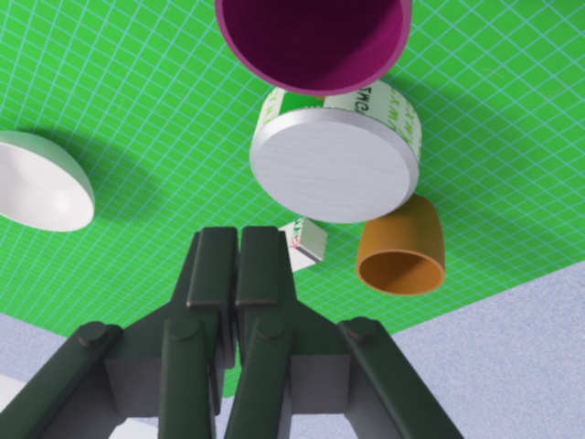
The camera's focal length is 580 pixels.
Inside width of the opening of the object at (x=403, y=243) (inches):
2in
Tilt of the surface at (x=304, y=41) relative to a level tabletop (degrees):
86°
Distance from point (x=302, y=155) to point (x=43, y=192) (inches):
9in
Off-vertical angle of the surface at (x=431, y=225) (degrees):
8°
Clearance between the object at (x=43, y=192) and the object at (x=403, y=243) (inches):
7in
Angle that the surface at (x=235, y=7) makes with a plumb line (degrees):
1°
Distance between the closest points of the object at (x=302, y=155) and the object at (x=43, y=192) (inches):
5in
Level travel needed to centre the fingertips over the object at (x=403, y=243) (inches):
7in
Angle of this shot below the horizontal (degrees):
35°
